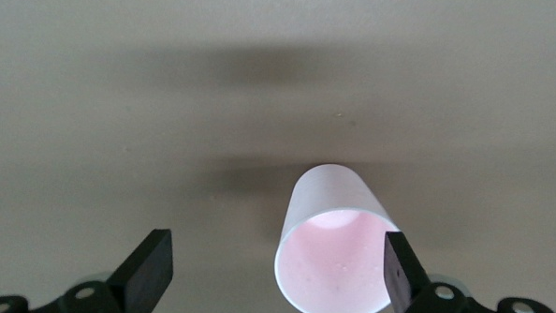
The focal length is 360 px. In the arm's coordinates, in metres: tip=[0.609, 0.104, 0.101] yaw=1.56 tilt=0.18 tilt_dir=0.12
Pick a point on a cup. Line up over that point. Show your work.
Cup: at (333, 254)
Spot straight below the gripper: (284, 149)
Error right in the image ≈ 0.034 m
Error up in the image ≈ -0.069 m
Image right, in the arm's axes = (cos(yaw), sin(yaw)) = (cos(1.56), sin(1.56)) = (0.011, 1.000)
Image up, in the arm's axes = (-sin(yaw), cos(yaw)) = (-1.000, 0.011)
Move = error right × image right + error up × image up = 0.034 × (0.011, 1.000) + (-0.069) × (-1.000, 0.011) = (0.069, 0.033) m
Target = tip + move = (0.609, 0.104) + (0.069, 0.033) = (0.678, 0.137) m
Length of the move = √(0.069² + 0.033²) = 0.076 m
Lined up to begin with (within 0.02 m)? 0.076 ≥ 0.02, so no
